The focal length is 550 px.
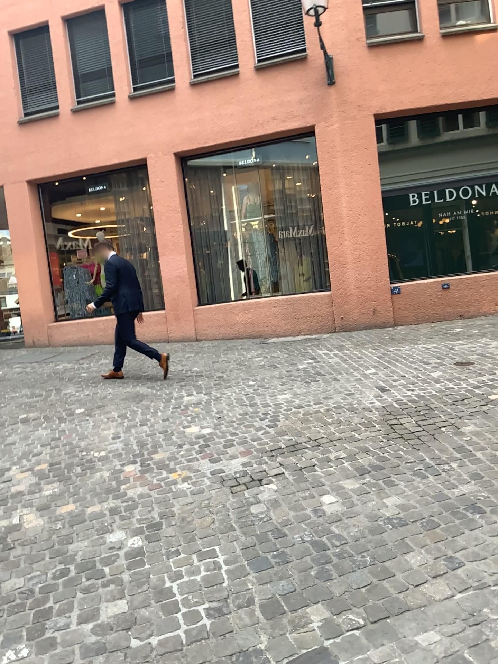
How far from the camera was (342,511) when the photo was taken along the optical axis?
2910mm

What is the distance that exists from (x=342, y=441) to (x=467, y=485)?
1035 millimetres

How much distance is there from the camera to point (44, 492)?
11.7 ft

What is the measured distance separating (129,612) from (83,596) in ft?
0.89

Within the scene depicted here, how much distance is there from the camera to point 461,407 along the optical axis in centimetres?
436

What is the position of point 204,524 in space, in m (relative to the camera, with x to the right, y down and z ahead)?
(-0.23, 1.07, 2.95)

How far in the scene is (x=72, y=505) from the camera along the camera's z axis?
131 inches

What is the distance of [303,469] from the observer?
351 centimetres

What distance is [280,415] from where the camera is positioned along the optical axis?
15.3 feet

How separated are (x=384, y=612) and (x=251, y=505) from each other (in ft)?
3.58

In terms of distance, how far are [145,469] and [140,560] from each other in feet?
3.74

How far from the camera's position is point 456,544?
8.22 feet

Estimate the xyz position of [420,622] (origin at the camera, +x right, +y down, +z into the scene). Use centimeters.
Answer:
(65, 112, 206)

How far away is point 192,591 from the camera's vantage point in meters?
2.38

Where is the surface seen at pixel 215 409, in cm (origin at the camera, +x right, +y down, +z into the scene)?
(-29, 77, 496)

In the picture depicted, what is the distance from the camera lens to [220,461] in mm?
3789

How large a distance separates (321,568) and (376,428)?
179cm
